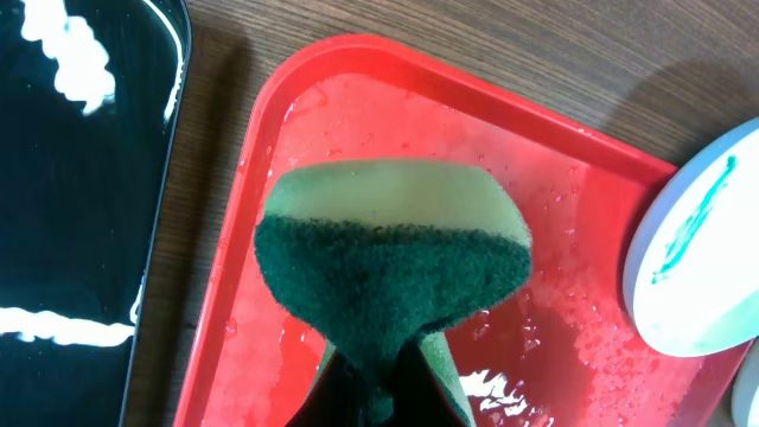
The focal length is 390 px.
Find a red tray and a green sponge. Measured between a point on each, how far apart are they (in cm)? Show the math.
Red tray: at (362, 100), depth ≈ 18.0 cm
Green sponge: at (394, 241), depth ≈ 6.9 cm
Gap across the image ≈ 5.9 cm
Depth gap = 18.0 − 6.9 = 11.1 cm
Total distance = √(gap across the image² + depth gap²) = √(5.9² + 11.1²) = 12.6 cm
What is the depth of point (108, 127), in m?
0.155
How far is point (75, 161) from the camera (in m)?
0.155
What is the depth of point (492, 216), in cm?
7.7
